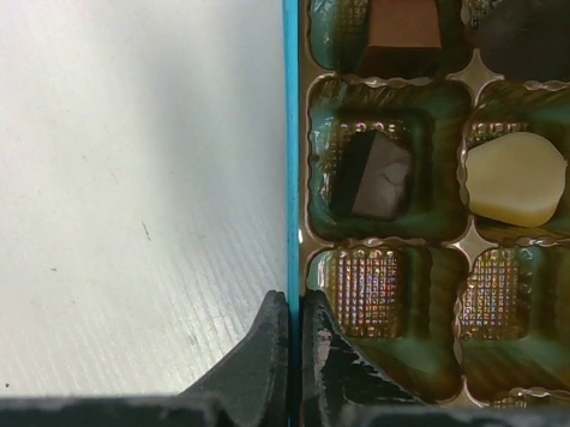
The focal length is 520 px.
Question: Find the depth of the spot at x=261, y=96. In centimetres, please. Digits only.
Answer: 19.2

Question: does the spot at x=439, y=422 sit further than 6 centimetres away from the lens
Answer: no

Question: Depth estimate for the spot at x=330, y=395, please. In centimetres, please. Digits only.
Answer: 7.5

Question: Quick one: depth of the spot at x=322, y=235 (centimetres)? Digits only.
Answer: 18.1

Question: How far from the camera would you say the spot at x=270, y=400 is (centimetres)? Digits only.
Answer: 7.5

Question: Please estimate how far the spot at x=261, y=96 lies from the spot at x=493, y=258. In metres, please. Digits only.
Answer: 0.103

